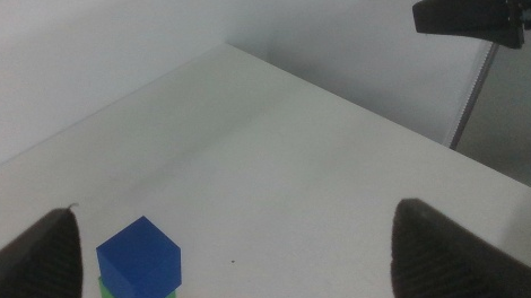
[INFO] the blue cube at 140,260 horizontal offset from tool tip: left 0.069 m
[INFO] the blue cube at 140,260 vertical alignment error from the tool axis, hand camera: down 0.199 m
[INFO] the blue cube at 140,260 along-axis offset from the gripper tips: 0.247 m
